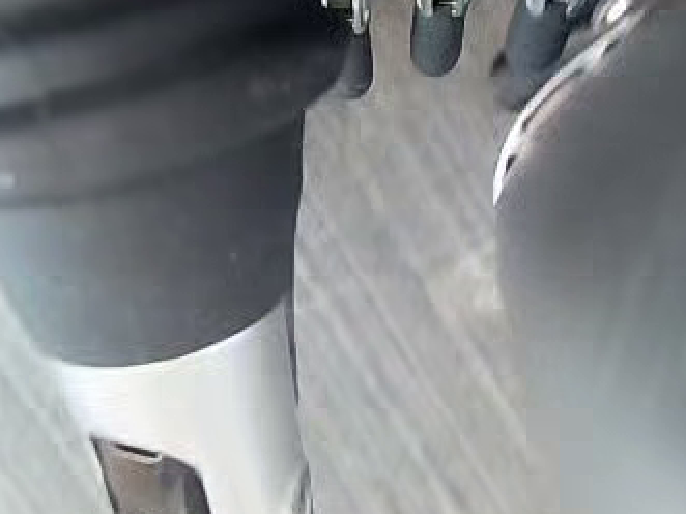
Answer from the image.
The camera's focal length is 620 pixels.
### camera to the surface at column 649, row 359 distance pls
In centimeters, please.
Depth: 8.5 centimeters.

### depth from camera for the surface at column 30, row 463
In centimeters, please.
Somewhere near 77.1 centimeters.

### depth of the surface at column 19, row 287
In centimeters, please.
The camera is 6.7 centimeters from the surface at column 19, row 287.

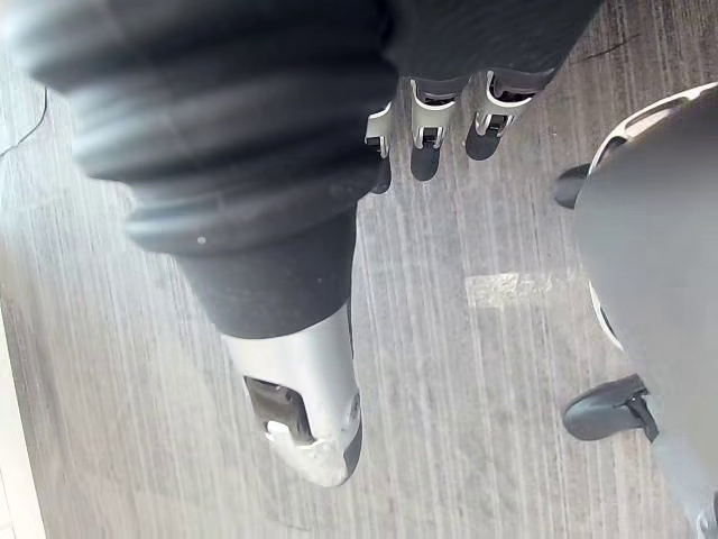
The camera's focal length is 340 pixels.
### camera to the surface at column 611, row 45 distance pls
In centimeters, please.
Depth: 47.5 centimeters.

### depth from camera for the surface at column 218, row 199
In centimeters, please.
Somewhere near 4.6 centimeters.

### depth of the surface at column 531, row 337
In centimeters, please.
The camera is 54.8 centimeters from the surface at column 531, row 337.

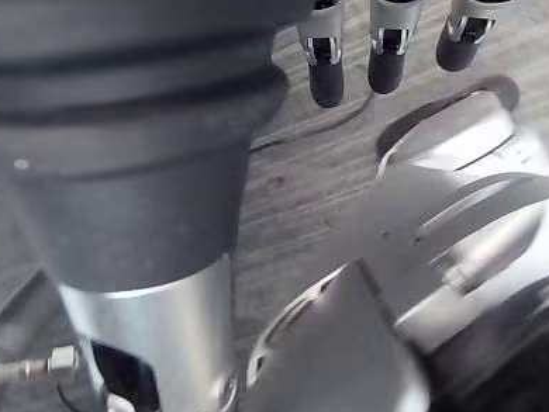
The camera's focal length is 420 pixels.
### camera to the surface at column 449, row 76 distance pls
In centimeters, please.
Depth: 52.5 centimeters.

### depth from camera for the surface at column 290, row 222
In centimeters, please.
Somewhere near 59.5 centimeters.

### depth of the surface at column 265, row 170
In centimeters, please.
The camera is 60.1 centimeters from the surface at column 265, row 170.

